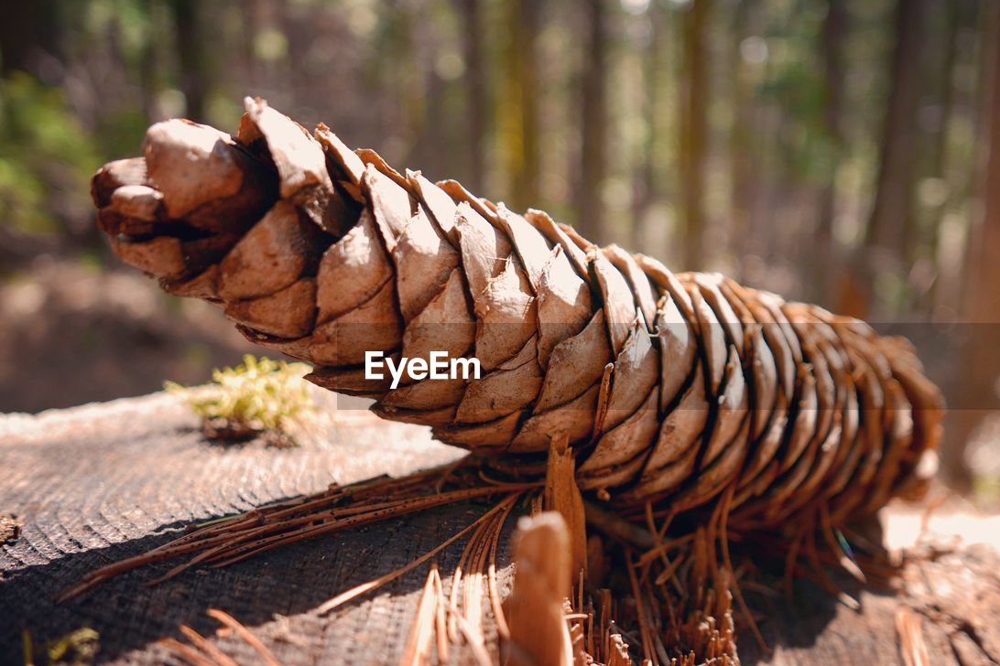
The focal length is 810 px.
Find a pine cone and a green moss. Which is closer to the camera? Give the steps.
Pine cone: at (527, 328), depth ~ 11.5 cm
Green moss: at (249, 398), depth ~ 15.1 cm
Depths: 11.5 < 15.1
Closer: pine cone
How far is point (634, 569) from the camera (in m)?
0.132
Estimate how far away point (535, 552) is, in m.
0.084
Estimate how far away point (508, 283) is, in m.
0.113
